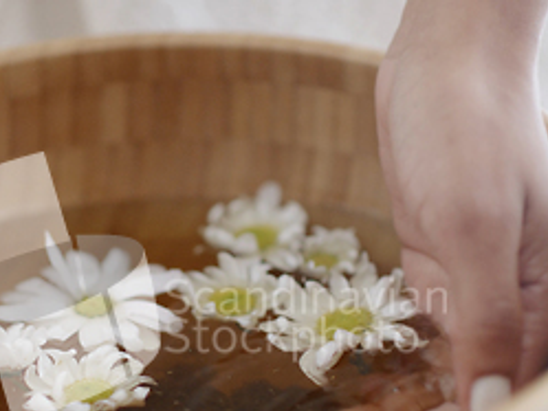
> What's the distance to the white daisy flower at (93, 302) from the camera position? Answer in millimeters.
It's about 385 millimeters away.
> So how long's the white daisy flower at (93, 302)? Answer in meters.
Around 0.050 meters, longest side.
